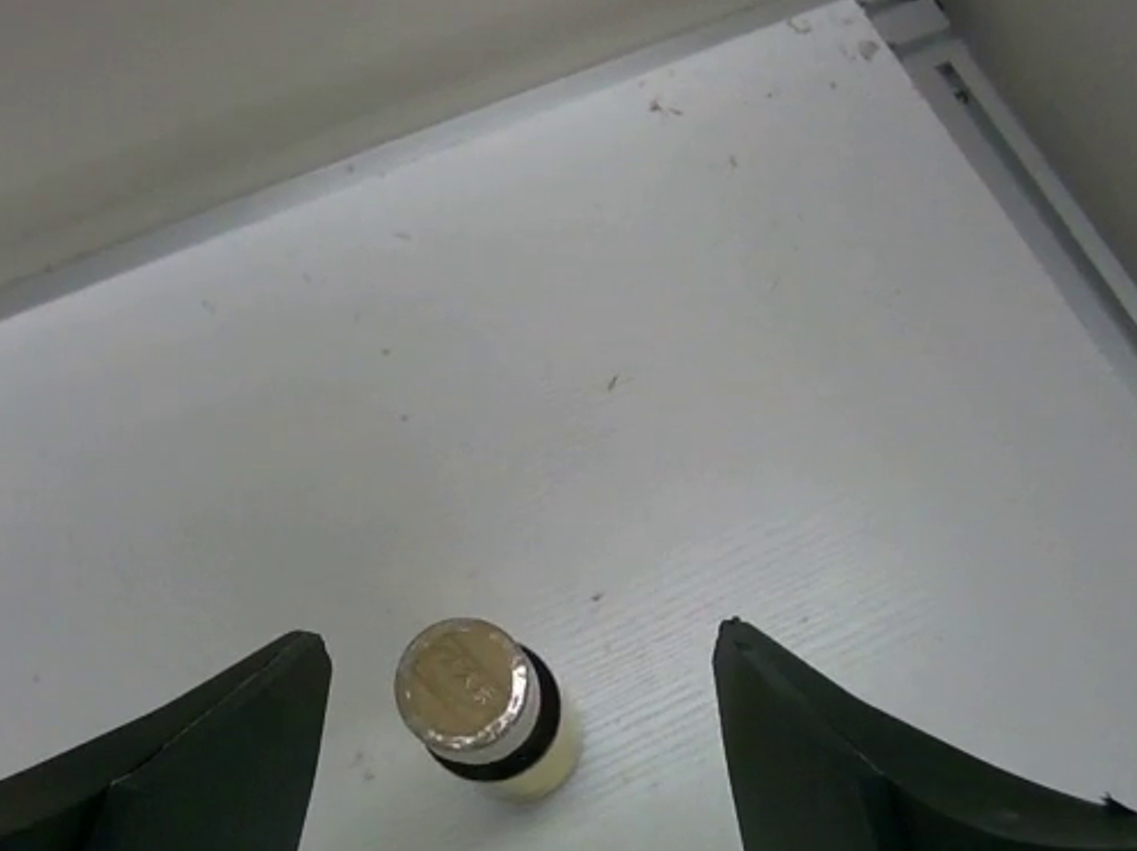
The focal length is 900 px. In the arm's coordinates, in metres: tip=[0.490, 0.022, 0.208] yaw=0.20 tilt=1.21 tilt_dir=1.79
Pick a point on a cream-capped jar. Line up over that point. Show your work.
Cream-capped jar: pixel (481, 701)
Spot straight below the gripper: (537, 685)
Error right in the picture ≈ -0.012 m
Error up in the picture ≈ -0.003 m
Picture right, in the arm's axes = (cos(yaw), sin(yaw)) = (cos(0.20), sin(0.20)) = (0.980, 0.199)
Picture up, in the arm's axes = (-sin(yaw), cos(yaw)) = (-0.199, 0.980)
Move = error right * picture right + error up * picture up = -0.012 * (0.980, 0.199) + (-0.003) * (-0.199, 0.980) = (-0.011, -0.005) m
Target = tip + move = (0.490, 0.022) + (-0.011, -0.005) = (0.479, 0.017) m
Length of the move = sqrt((-0.011)^2 + (-0.005)^2) = 0.012 m
Lined up before moving (within 0.02 m)? 0.012 < 0.02, so yes
